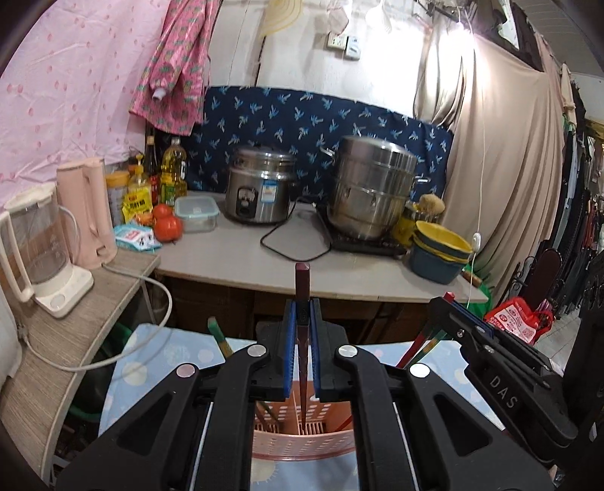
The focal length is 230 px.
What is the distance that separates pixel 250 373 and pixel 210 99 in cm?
107.4

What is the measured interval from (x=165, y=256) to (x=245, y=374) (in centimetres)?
58.4

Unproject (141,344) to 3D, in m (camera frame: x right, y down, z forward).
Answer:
(-0.297, 0.183, 0.325)

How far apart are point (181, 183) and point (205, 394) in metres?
0.871

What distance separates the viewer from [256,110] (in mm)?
850

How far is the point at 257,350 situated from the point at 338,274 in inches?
22.09

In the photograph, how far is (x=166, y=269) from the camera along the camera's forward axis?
494 mm

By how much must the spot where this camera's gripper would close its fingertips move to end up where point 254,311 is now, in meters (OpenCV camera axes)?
(-0.150, 0.170, 0.565)

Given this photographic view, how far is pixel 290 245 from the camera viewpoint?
0.719 meters

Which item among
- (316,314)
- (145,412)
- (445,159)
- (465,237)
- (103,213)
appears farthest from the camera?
(465,237)

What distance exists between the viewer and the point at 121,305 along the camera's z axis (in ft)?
1.080

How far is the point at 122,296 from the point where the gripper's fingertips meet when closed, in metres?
0.415

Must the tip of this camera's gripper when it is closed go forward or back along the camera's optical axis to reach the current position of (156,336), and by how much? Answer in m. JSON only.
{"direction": "forward", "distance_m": 0.225}

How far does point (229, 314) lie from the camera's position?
71.9 cm

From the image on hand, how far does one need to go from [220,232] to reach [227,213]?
17.0cm

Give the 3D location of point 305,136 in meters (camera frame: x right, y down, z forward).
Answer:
(0.012, -0.463, 0.916)

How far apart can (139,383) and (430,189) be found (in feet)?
3.933

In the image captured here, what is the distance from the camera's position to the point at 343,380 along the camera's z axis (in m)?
0.068

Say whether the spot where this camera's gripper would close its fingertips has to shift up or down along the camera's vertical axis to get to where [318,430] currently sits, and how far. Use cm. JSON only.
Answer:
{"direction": "down", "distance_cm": 24.3}

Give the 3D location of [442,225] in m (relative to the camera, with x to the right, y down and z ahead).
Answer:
(0.666, -0.095, 0.955)

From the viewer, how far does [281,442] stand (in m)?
0.171

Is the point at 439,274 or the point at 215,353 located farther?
the point at 439,274

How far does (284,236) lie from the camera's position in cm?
76.8

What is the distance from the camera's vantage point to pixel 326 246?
76.1 cm

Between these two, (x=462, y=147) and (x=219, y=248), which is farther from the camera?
(x=462, y=147)

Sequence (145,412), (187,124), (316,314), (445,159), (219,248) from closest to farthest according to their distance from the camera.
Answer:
1. (145,412)
2. (316,314)
3. (219,248)
4. (187,124)
5. (445,159)

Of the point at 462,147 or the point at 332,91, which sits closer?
the point at 462,147
